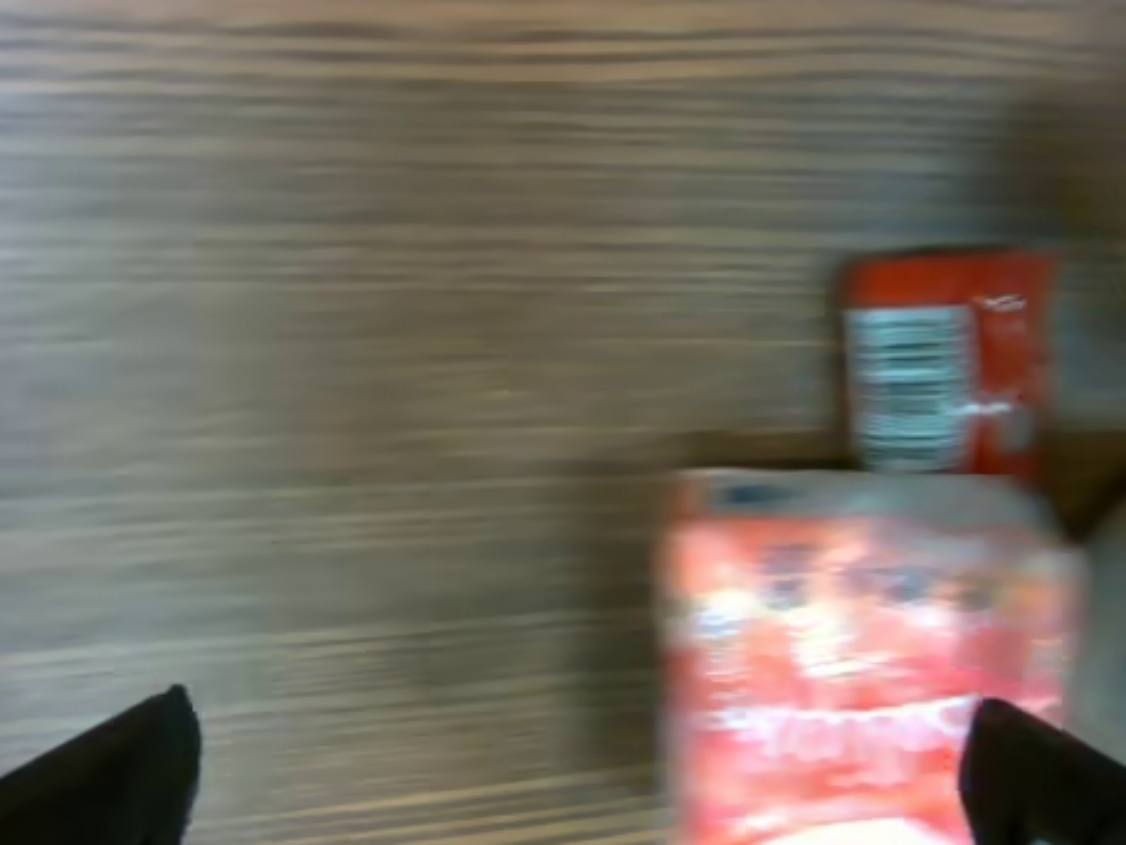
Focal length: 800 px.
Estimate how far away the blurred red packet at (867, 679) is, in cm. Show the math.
Real span ≈ 5.8 cm
Endpoints: (667, 679), (1063, 679)
Span in the image = 1063 − 667 = 396 px
Distance = focal length × real span / span in the image = 800 × 5.8 / 396 = 11.7 cm
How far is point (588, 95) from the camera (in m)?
0.113
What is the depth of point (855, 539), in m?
0.113
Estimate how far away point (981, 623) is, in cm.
11.3
